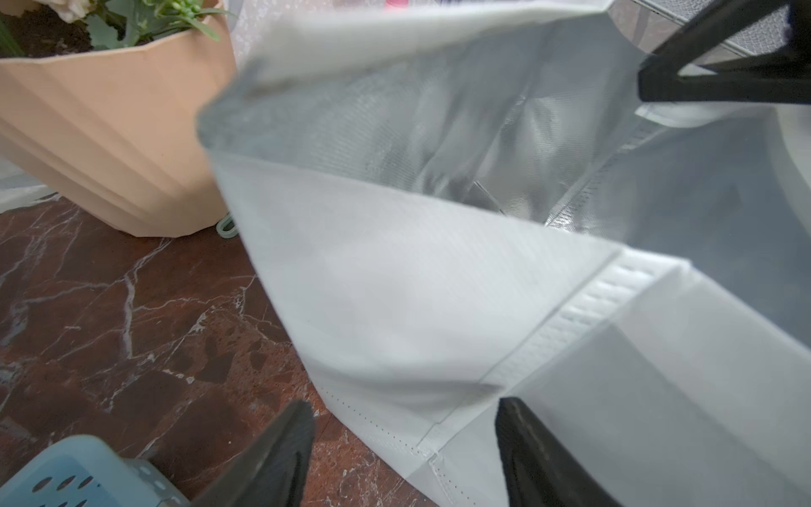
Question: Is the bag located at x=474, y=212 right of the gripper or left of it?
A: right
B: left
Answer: A

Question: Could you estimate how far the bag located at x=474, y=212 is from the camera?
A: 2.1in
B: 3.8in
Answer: A

